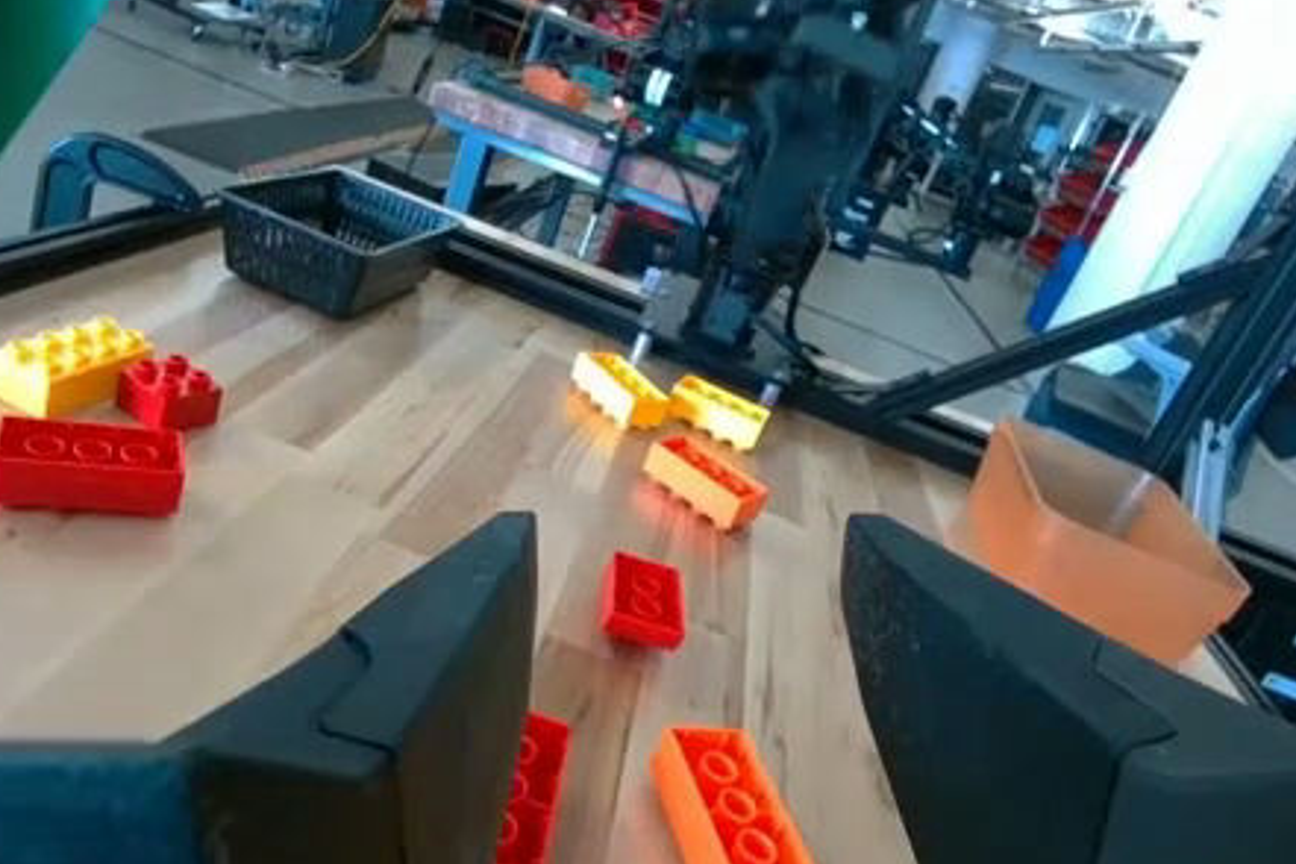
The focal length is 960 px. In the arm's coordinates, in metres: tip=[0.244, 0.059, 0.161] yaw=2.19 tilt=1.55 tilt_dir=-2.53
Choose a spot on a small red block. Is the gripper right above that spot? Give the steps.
Small red block: pixel (166, 389)
Going straight down, the gripper lands: below the picture
Error right in the picture ≈ -0.172 m
Error up in the picture ≈ 0.302 m
Picture right, in the arm's axes = (cos(yaw), sin(yaw)) = (cos(2.19), sin(2.19)) = (-0.580, 0.814)
Picture up, in the arm's axes = (-sin(yaw), cos(yaw)) = (-0.814, -0.580)
Move = error right × picture right + error up × picture up = -0.172 × (-0.580, 0.814) + 0.302 × (-0.814, -0.580) = (-0.146, -0.315) m
Target = tip + move = (0.244, 0.059) + (-0.146, -0.315) = (0.098, -0.256) m
Distance to move = √((-0.146)² + (-0.315)²) = 0.347 m
Lined up (within 0.02 m)? 0.347 ≥ 0.02, so no
